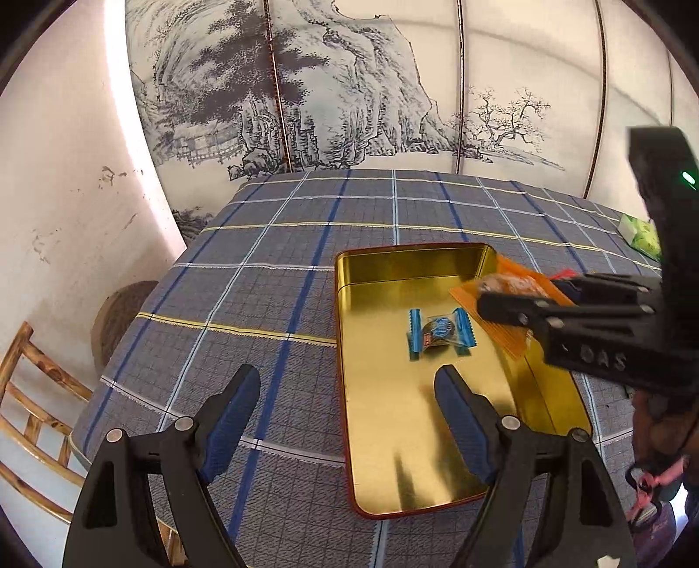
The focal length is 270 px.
If you measured straight from the spot at (279,506) to the spot at (518,396) with a ruler, what would you get?
=> ~8.5 inches.
quick q: the spot at (518,396) under 4 inches from the cam? Answer yes or no.
=> No.
Estimate the distance between the camera and the spot at (279,506).
=> ~5.8 inches.
Compare the spot at (485,351) with the spot at (442,133): which one is closer to the camera?
=> The spot at (485,351).
How far is the spot at (485,351) to the spot at (442,133)?
=> ~25.6 inches.
Does the camera see the spot at (358,372) from a shorter distance than the spot at (403,492)? Answer yes or no.
=> No.
dist the spot at (403,492) to the spot at (358,372)?
=> ~4.4 inches.
